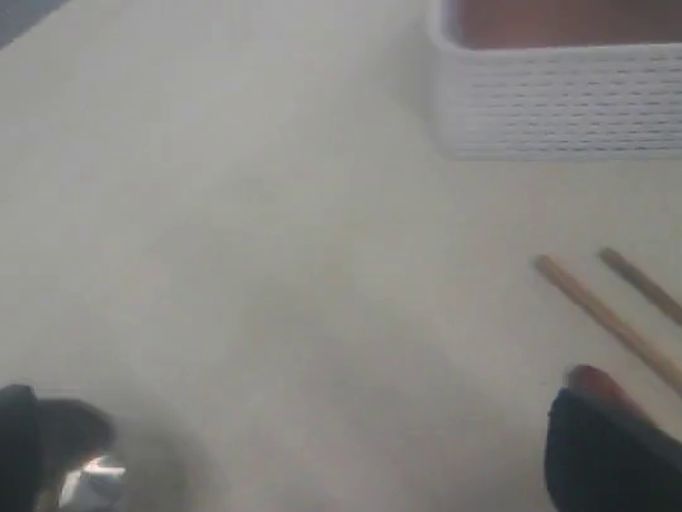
Moving straight along its axis, the tool tip reaches the level of the wooden chopstick at pixel 666,369 after 15.3 centimeters.
With respect to the gripper tips, the lateral displacement of the wooden chopstick at pixel 666,369 is 16.4 centimeters right.
The gap between the jaw tips and the white lattice basket at pixel 624,101 is about 25.5 centimeters.
